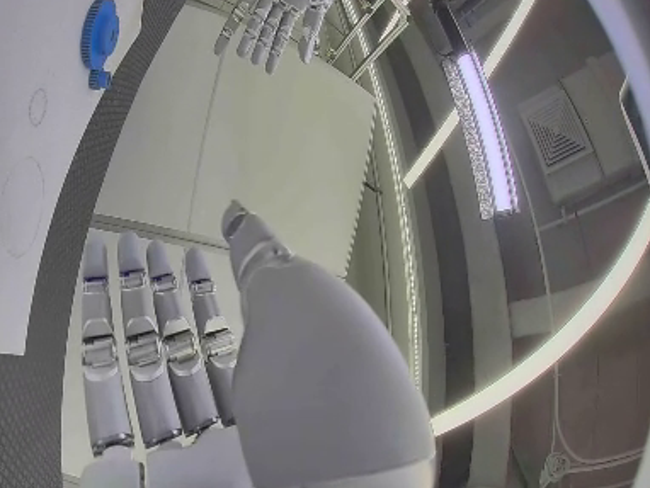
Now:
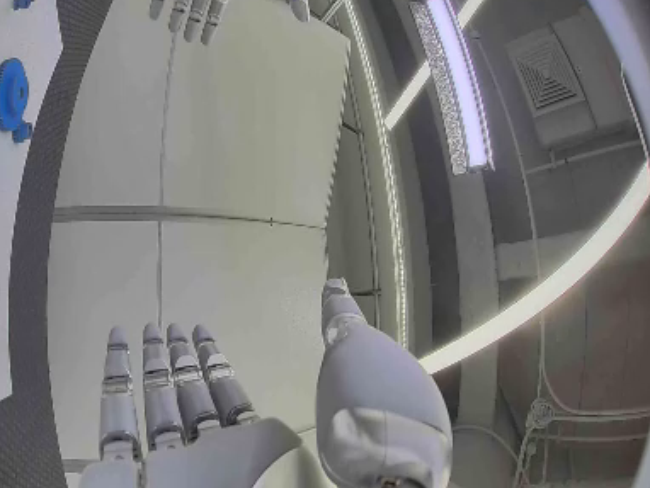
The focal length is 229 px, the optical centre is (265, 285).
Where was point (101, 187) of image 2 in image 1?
[132, 200]
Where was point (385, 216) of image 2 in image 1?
[400, 271]
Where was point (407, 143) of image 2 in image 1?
[424, 204]
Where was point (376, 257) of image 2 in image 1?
[391, 314]
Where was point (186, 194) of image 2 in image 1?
[214, 224]
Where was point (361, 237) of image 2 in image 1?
[376, 293]
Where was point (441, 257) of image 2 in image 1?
[455, 316]
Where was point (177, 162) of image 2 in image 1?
[210, 191]
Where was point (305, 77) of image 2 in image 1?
[335, 129]
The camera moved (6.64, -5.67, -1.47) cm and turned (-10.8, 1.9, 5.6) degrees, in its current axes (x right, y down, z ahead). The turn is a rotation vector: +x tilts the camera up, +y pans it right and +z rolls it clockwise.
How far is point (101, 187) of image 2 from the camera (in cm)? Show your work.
Match in image 1: (132, 200)
Lens distortion: too large to triangulate
Depth ≈ 81.6 cm
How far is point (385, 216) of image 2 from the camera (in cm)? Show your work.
Match in image 1: (400, 271)
Lens distortion: too large to triangulate
Depth ≈ 206.6 cm
